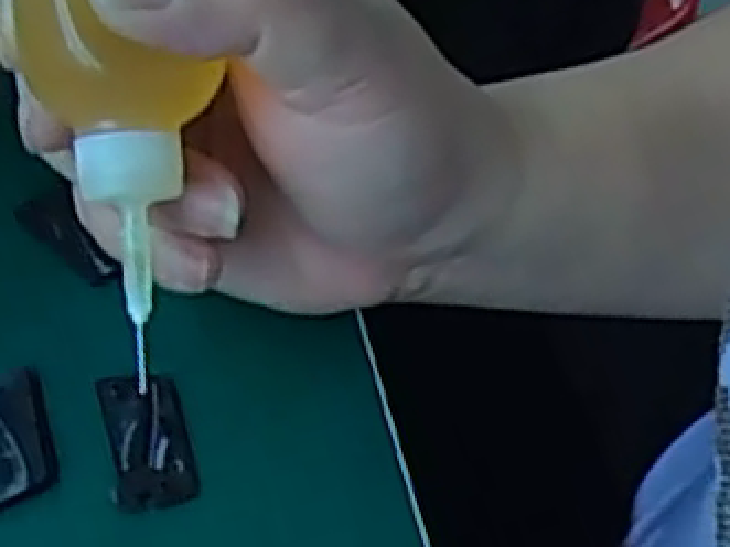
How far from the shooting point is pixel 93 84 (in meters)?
0.24

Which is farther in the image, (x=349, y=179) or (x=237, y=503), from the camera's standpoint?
(x=237, y=503)

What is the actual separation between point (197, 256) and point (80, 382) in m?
0.06

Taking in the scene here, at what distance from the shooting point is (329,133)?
0.26m

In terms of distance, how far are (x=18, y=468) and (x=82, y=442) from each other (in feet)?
0.05

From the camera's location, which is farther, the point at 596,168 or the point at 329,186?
the point at 596,168

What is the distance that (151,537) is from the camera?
0.29 meters

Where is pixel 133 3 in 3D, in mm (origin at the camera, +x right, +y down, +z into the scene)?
(-41, -48, 231)

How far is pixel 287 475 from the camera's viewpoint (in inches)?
11.65

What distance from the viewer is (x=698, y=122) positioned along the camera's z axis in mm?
334

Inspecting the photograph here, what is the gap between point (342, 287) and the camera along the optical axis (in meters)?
0.30

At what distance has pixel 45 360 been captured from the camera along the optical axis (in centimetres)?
31.2

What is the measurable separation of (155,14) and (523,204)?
0.11 metres

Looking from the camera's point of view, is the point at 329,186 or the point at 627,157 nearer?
the point at 329,186

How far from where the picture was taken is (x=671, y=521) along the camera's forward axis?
0.39 meters

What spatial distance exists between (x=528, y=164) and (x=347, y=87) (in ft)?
0.22

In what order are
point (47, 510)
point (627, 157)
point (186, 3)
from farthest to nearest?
point (627, 157) → point (47, 510) → point (186, 3)

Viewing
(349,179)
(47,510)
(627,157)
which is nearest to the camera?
(349,179)

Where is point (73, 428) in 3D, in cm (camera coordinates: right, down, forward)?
(-6.8, 3.6, 30.3)

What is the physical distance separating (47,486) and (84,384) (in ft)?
0.09

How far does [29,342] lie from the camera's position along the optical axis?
0.31 meters

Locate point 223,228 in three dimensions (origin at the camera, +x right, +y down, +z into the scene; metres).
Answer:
(-0.029, -0.009, 0.265)

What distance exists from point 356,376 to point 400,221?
4.6 centimetres
